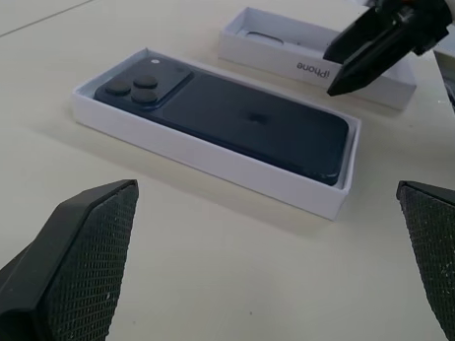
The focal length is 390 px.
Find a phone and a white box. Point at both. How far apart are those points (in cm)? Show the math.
Phone: pixel (297, 138), depth ≈ 24.1 cm
White box: pixel (322, 199), depth ≈ 21.3 cm
Gap across the image ≈ 3.6 cm
Depth gap = 24.1 - 21.3 = 2.8 cm
Total distance = √(gap across the image² + depth gap²) = √(3.6² + 2.8²) = 4.6 cm
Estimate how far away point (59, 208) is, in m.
0.075
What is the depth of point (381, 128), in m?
0.317
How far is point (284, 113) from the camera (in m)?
0.263
